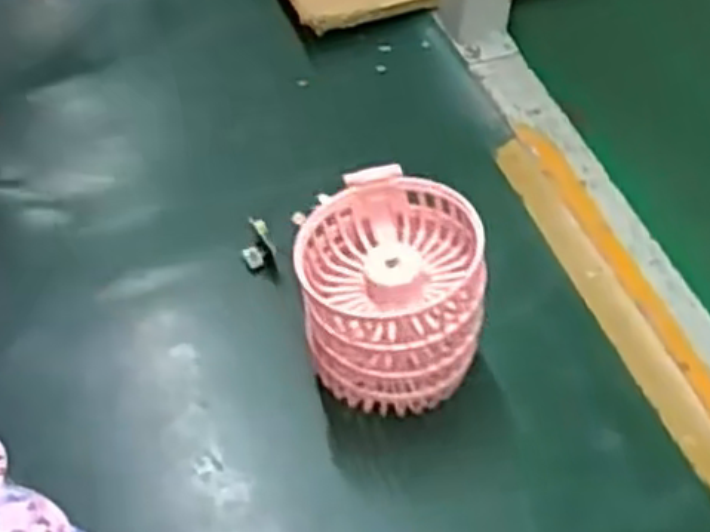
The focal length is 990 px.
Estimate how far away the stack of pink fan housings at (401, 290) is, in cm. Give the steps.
Endpoints: (392, 163), (392, 413)
True size ≈ 13.1 cm
Size in the image = 413 - 163 = 250 px
Depth = focal length * true size / size in the image = 990 * 13.1 / 250 = 51.9 cm
